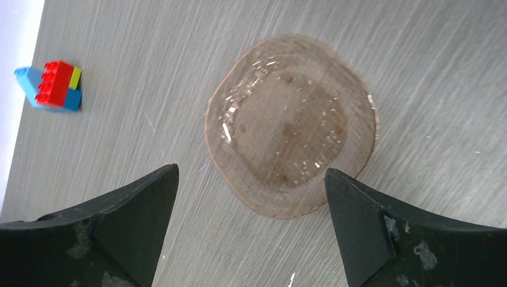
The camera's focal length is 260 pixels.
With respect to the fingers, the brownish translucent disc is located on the right.
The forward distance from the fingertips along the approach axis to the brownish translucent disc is 3 in.
